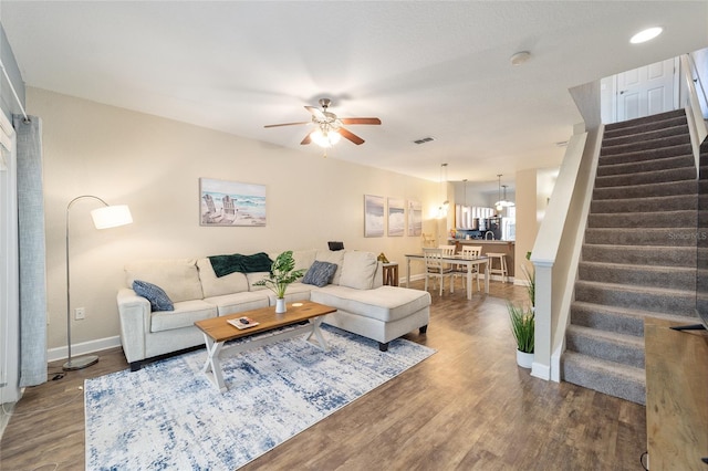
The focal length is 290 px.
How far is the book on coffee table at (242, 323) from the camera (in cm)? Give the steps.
Edge pixels: (226, 321), (259, 323)
Real size ≈ 28.0 cm
Size in pixels = √((259 − 226)² + (323 − 321)²) = 33 px
Depth = focal length × real size / size in pixels = 290 × 28.0 / 33 = 246.1 cm
